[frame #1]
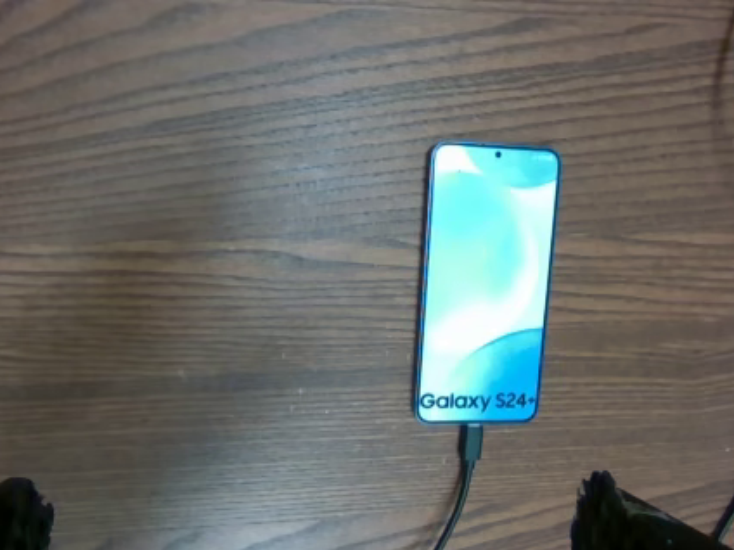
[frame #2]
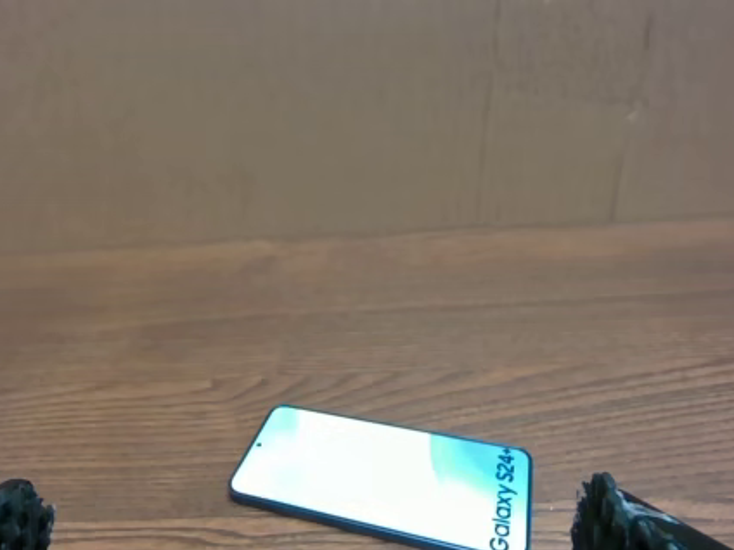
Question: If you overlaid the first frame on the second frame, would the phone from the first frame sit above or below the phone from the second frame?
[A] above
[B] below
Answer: A

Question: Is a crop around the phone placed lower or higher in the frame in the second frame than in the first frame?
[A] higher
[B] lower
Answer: B

